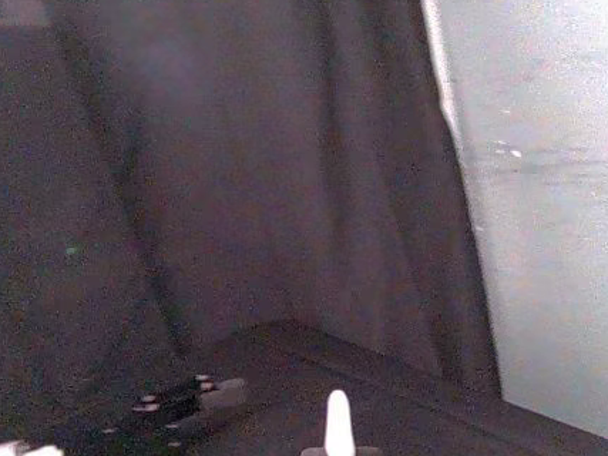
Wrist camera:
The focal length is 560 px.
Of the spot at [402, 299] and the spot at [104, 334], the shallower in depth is the spot at [104, 334].
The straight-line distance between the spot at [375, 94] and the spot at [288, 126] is 135 millimetres.
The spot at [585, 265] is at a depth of 738 millimetres.
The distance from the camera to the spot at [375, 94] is 829 millimetres.
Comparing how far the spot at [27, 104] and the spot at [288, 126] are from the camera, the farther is the spot at [288, 126].
